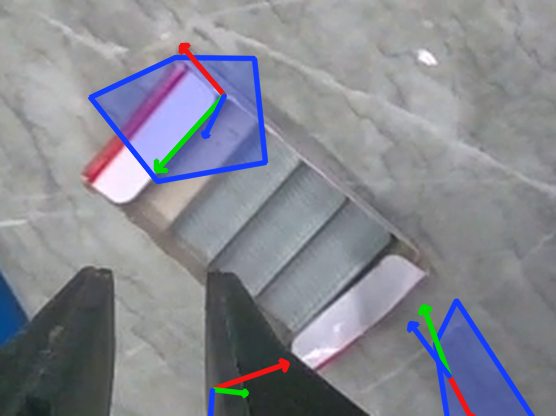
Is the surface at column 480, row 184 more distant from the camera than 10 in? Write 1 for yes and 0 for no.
0
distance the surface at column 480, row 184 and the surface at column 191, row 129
About 2.5 in
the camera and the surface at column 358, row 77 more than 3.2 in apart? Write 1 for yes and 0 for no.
1
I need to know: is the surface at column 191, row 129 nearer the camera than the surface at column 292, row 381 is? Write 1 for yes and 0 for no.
0
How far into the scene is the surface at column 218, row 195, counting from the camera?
About 8.1 in
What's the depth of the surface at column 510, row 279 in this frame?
About 8.3 in
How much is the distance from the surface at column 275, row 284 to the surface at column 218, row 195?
About 0.9 in
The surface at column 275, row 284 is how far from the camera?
About 8.2 in
